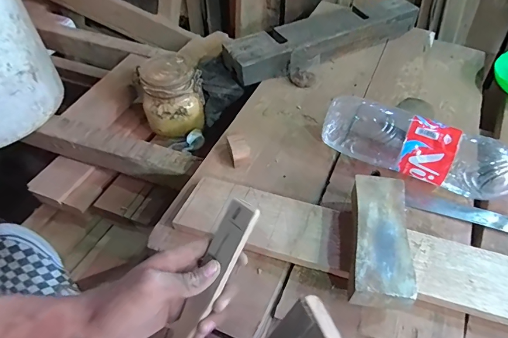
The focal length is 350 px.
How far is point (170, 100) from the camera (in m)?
0.621
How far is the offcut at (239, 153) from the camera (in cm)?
54.0
